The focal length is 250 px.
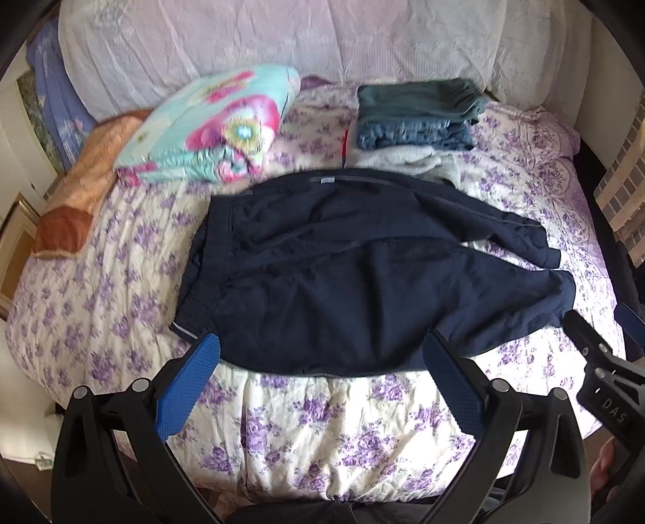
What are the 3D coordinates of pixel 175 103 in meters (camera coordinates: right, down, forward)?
(-0.407, -0.458, 0.500)

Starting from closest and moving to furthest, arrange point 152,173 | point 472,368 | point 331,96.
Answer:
point 472,368, point 152,173, point 331,96

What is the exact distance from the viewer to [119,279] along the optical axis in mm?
359

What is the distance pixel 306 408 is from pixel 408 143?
0.460 m

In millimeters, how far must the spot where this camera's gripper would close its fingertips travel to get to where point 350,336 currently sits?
201

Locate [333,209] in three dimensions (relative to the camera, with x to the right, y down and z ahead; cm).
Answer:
(2.2, -9.2, 40.2)

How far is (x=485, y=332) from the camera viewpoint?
0.978ft

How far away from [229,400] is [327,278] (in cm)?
22.2

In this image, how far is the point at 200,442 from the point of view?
0.241 metres

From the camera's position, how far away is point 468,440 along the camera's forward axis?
228 millimetres

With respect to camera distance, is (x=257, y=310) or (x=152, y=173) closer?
(x=257, y=310)

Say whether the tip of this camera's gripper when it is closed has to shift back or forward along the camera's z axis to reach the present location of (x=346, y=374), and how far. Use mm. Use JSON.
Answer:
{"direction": "forward", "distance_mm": 160}

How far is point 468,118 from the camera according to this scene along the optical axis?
1.006 feet

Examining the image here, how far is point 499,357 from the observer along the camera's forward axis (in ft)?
0.945

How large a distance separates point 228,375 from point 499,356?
40.1 centimetres

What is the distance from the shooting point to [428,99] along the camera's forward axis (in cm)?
33.8

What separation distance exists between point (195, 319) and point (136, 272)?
193 millimetres

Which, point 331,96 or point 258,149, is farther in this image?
point 331,96

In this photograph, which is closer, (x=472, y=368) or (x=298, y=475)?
(x=472, y=368)

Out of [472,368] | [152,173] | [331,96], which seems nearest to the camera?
[472,368]

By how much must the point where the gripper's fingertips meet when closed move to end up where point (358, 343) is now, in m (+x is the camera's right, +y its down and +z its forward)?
(0.052, 0.069, 0.183)

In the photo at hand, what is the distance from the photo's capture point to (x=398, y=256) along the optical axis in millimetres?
376

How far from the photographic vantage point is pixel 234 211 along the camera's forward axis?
0.388 m

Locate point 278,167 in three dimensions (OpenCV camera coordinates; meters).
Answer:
(-0.086, -0.206, 0.487)

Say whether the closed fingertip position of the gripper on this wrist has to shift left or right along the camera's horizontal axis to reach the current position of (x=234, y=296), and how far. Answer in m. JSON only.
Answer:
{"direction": "left", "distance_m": 0.121}

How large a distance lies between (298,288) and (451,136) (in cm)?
38.8

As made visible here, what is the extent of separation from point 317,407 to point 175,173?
53.7 centimetres
